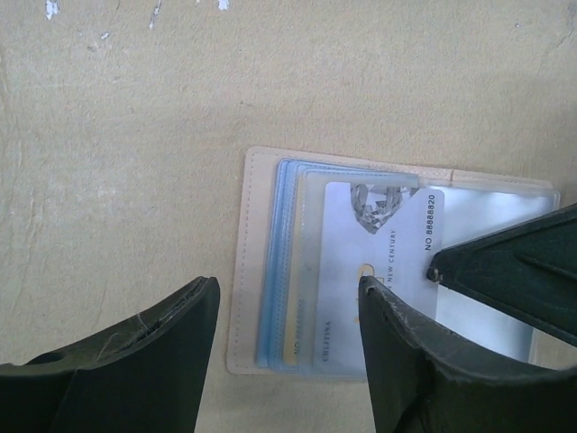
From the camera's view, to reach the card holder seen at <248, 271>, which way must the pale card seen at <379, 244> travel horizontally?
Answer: Left.
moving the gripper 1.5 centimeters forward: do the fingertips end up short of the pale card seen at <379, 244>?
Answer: Yes.
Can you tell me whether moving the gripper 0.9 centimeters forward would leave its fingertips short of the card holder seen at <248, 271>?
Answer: Yes.
